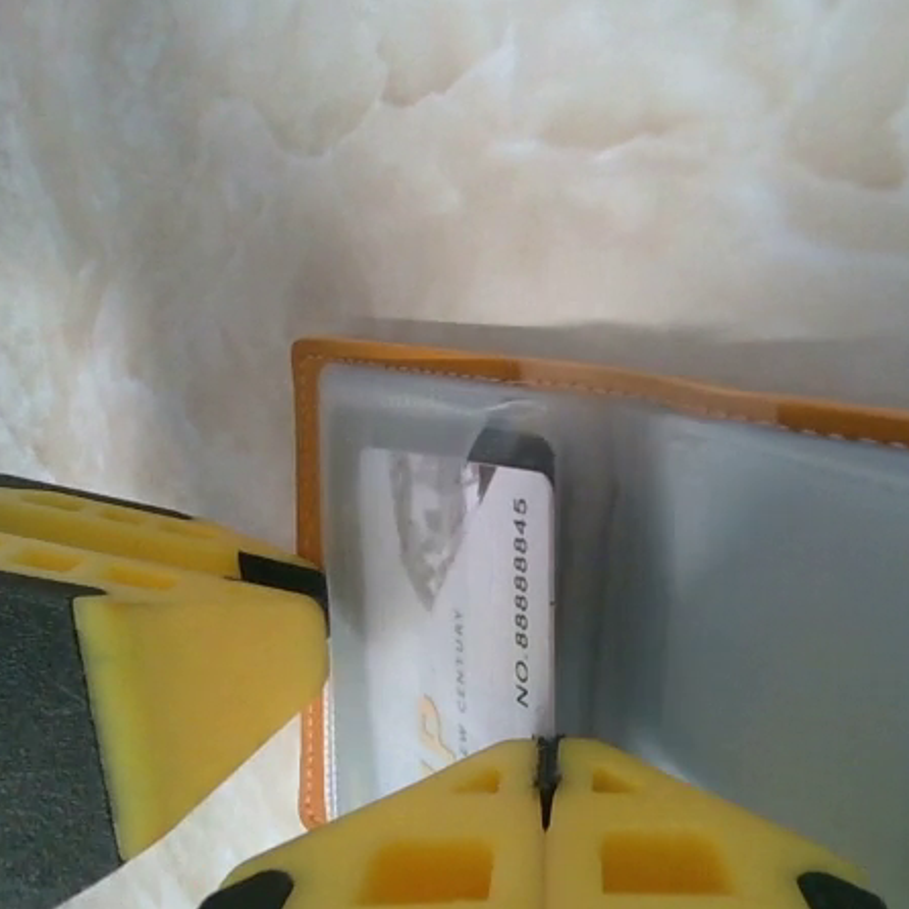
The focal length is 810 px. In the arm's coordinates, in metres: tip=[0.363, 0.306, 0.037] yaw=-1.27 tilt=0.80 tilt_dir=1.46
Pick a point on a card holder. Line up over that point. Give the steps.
Card holder: at (895, 630)
Spot straight below the gripper: (660, 721)
Gap right in the picture ≈ 0.031 m
Gap up in the picture ≈ 0.021 m
Picture right, in the arm's axes = (cos(yaw), sin(yaw)) = (cos(-1.27), sin(-1.27)) = (0.296, -0.955)
Picture up, in the arm's axes = (-sin(yaw), cos(yaw)) = (0.955, 0.296)
Move = gap right × picture right + gap up × picture up = 0.031 × (0.296, -0.955) + 0.021 × (0.955, 0.296) = (0.029, -0.023) m
Goal = tip + move = (0.363, 0.306) + (0.029, -0.023) = (0.392, 0.283) m
Distance to move = √(0.029² + (-0.023)²) = 0.037 m
Lined up already (within 0.02 m)? 0.037 ≥ 0.02, so no
